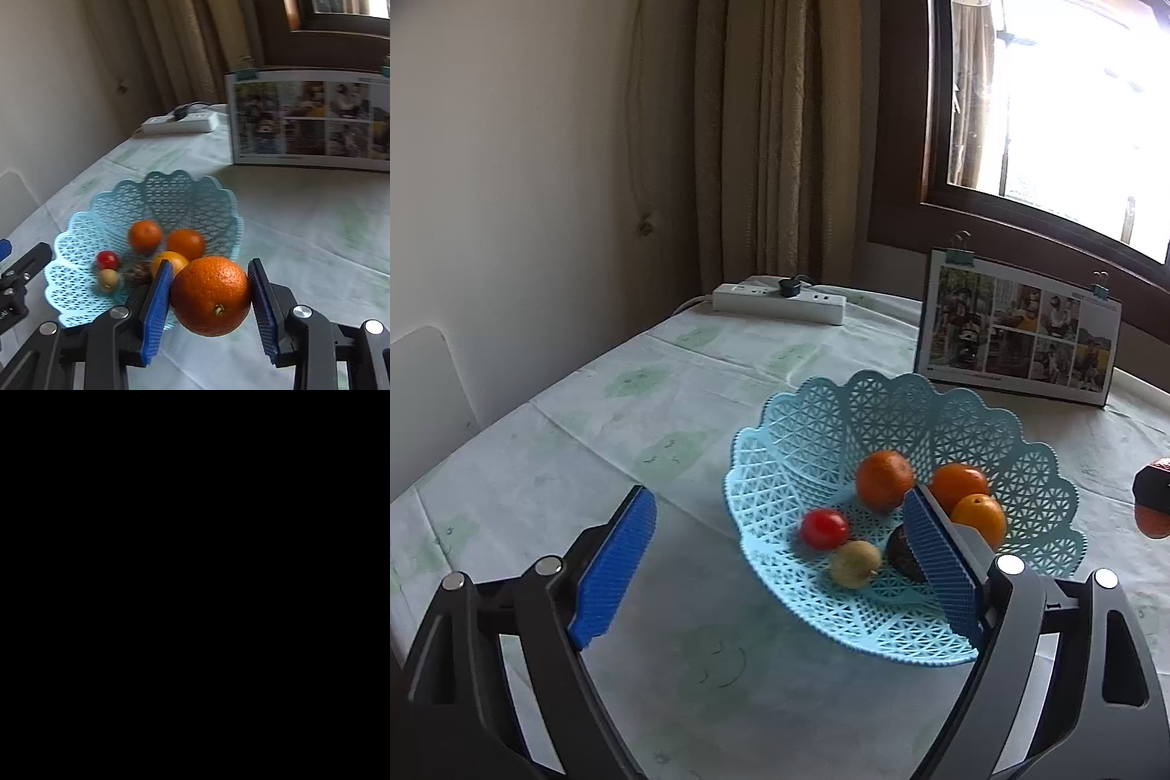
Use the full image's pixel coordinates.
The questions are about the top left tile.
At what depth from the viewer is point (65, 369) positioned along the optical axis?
5.7 centimetres

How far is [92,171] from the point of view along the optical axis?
0.513 meters

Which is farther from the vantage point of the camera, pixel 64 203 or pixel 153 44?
pixel 153 44

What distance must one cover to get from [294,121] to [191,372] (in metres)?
0.325

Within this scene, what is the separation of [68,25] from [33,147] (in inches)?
16.68

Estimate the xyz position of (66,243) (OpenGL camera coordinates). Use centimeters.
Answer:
(-15.8, -5.7, -26.7)

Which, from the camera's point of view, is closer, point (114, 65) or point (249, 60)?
point (249, 60)

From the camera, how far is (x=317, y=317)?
2.57 inches

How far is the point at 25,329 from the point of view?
0.745 ft

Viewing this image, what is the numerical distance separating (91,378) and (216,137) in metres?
0.466

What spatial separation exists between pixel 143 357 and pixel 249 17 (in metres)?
0.864

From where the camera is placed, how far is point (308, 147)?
0.318 m

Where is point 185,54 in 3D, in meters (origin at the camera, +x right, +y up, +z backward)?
(-0.039, 0.466, -0.715)

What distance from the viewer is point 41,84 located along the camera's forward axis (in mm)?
609

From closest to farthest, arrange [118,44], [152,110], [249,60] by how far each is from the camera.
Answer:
[249,60]
[118,44]
[152,110]

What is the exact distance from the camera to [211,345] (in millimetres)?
180

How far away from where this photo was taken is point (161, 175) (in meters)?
0.311
